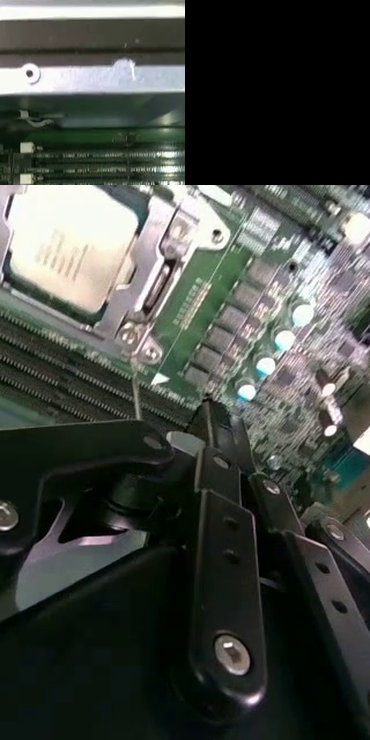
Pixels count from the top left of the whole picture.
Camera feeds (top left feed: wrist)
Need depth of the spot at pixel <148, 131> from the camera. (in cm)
In this image, the depth of the spot at pixel <148, 131> is roughly 23.6 cm.
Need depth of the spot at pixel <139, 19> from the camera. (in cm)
In this image, the depth of the spot at pixel <139, 19> is roughly 8.5 cm.
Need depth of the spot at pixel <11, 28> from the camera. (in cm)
In this image, the depth of the spot at pixel <11, 28> is roughly 7.9 cm.
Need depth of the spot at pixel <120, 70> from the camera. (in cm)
In this image, the depth of the spot at pixel <120, 70> is roughly 8.2 cm.
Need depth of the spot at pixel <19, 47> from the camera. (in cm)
In this image, the depth of the spot at pixel <19, 47> is roughly 7.9 cm.
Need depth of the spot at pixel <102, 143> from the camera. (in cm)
In this image, the depth of the spot at pixel <102, 143> is roughly 22.9 cm.
